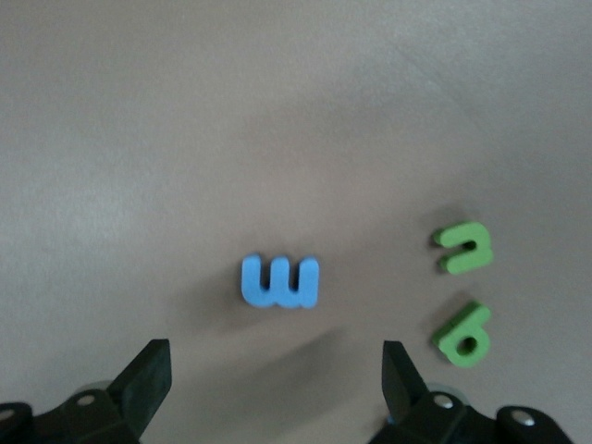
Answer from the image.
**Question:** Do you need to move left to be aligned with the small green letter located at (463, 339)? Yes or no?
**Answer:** No.

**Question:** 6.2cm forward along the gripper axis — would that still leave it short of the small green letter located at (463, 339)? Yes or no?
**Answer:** No.

